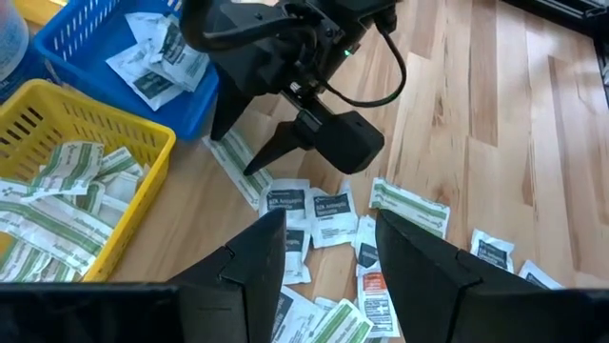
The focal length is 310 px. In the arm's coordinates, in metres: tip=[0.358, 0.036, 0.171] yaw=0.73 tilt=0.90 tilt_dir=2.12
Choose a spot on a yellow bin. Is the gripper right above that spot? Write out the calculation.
Yellow bin: at (49, 115)
Spot straight below the gripper: (275, 298)
Gap right in the picture ≈ -0.190 m
Gap up in the picture ≈ 0.122 m
Picture right, in the arm's axes = (cos(yaw), sin(yaw)) = (cos(0.73), sin(0.73)) = (0.745, 0.667)
Picture up, in the arm's axes = (-sin(yaw), cos(yaw)) = (-0.667, 0.745)
Move = gap right · picture right + gap up · picture up = -0.190 · (0.745, 0.667) + 0.122 · (-0.667, 0.745) = (-0.223, -0.036) m
New position = tip + move = (0.358, 0.036) + (-0.223, -0.036) = (0.135, 0.000) m
Length of the move = √((-0.223)² + (-0.036)²) = 0.226 m
Lined up (within 0.02 m)? 0.226 ≥ 0.02, so no
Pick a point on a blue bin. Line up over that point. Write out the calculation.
Blue bin: at (86, 34)
Spot straight below the gripper: (275, 298)
Gap right in the picture ≈ -0.188 m
Gap up in the picture ≈ 0.207 m
Picture right, in the arm's axes = (cos(yaw), sin(yaw)) = (cos(0.73), sin(0.73)) = (0.745, 0.667)
Picture up, in the arm's axes = (-sin(yaw), cos(yaw)) = (-0.667, 0.745)
Move = gap right · picture right + gap up · picture up = -0.188 · (0.745, 0.667) + 0.207 · (-0.667, 0.745) = (-0.278, 0.029) m
New position = tip + move = (0.358, 0.036) + (-0.278, 0.029) = (0.080, 0.065) m
Length of the move = √((-0.278)² + 0.029²) = 0.280 m
Lined up already (within 0.02 m)? 0.280 ≥ 0.02, so no
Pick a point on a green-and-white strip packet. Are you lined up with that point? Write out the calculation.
Green-and-white strip packet: at (428, 213)
Spot straight below the gripper: (275, 298)
Gap right in the picture ≈ 0.150 m
Gap up in the picture ≈ 0.082 m
Picture right, in the arm's axes = (cos(yaw), sin(yaw)) = (cos(0.73), sin(0.73)) = (0.745, 0.667)
Picture up, in the arm's axes = (-sin(yaw), cos(yaw)) = (-0.667, 0.745)
Move = gap right · picture right + gap up · picture up = 0.150 · (0.745, 0.667) + 0.082 · (-0.667, 0.745) = (0.057, 0.161) m
New position = tip + move = (0.358, 0.036) + (0.057, 0.161) = (0.415, 0.197) m
Length of the move = √(0.057² + 0.161²) = 0.171 m
Lined up (within 0.02 m)? 0.171 ≥ 0.02, so no
